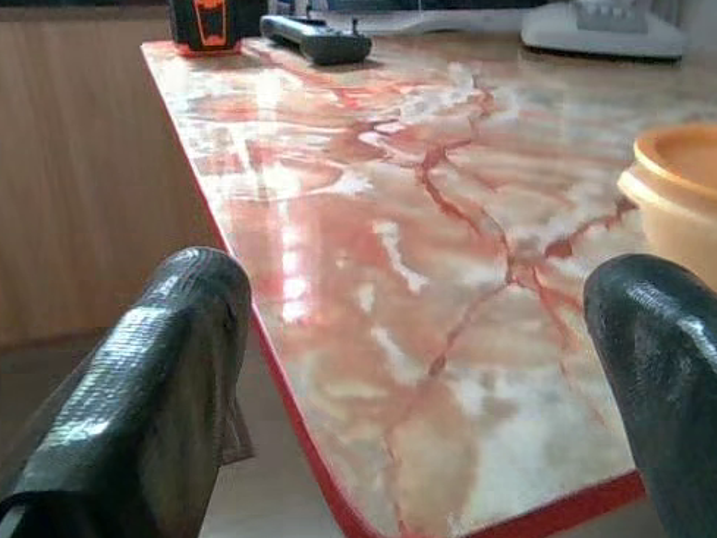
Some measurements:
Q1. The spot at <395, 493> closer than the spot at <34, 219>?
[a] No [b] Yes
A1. b

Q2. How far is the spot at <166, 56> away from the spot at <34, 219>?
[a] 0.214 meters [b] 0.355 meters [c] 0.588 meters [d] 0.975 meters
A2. c

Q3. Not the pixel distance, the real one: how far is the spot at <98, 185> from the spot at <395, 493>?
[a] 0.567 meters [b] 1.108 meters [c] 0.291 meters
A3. b

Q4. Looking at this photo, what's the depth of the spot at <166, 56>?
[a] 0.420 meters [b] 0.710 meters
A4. b

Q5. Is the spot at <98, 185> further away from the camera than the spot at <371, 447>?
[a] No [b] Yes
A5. b

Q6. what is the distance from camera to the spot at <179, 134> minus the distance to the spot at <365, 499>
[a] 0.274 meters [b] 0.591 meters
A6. a

